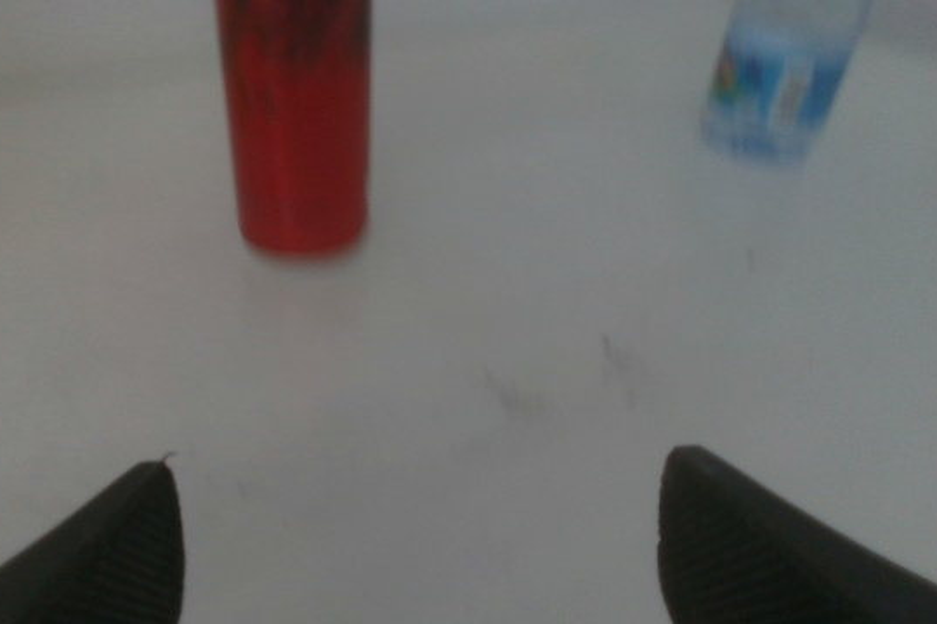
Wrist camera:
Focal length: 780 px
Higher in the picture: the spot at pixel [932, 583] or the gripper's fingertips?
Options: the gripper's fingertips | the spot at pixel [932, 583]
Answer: the gripper's fingertips
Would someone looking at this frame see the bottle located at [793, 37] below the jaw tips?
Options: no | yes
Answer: no
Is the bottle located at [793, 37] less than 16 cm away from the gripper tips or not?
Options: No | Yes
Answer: No
